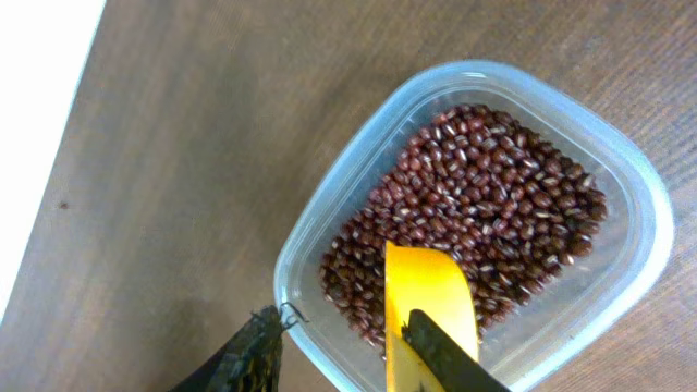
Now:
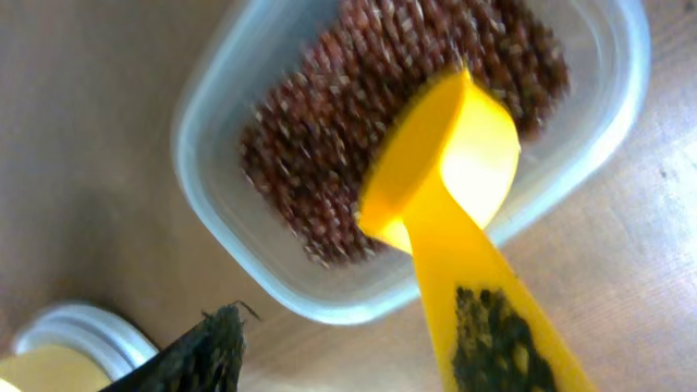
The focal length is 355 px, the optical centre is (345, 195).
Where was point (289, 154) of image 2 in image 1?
[361, 272]
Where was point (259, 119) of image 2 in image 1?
[335, 246]
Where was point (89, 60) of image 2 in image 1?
[191, 195]
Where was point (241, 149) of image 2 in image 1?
[321, 272]
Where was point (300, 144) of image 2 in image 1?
[370, 264]
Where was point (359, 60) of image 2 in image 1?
[416, 193]
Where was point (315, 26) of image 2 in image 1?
[377, 172]
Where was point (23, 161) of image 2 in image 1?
[134, 278]
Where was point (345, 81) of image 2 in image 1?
[405, 211]
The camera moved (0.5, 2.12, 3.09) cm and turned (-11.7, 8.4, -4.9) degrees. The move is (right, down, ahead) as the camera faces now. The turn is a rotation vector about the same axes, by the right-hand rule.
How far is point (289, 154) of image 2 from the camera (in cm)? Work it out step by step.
Match in image 1: (361, 272)
Lens distortion: small
Corrected for the turn = (361, 272) rotated by (11.7, -8.4, 4.9) degrees = (305, 197)
Parallax in y = 197 − 154 = 43 px
Pixels from centre = 197 − 195 = 2 px
Depth = (focal length × move down − pixels from centre × move ahead) / parallax = (355 × 2.12 − 2 × 3.09) / 43 = (752.6 − 6.18) / 43 = 746.42 / 43 = 17.4 cm
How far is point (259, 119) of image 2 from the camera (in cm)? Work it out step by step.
Match in image 1: (335, 246)
Lens distortion: small
Corrected for the turn = (335, 246) rotated by (11.7, -8.4, 4.9) degrees = (281, 170)
Parallax in y = 170 − 119 = 51 px
Pixels from centre = 170 − 195 = -25 px
Depth = (focal length × move down − pixels from centre × move ahead) / parallax = (355 × 2.12 − (-25) × 3.09) / 51 = (752.6 − (-77.25)) / 51 = 829.85 / 51 = 16.3 cm
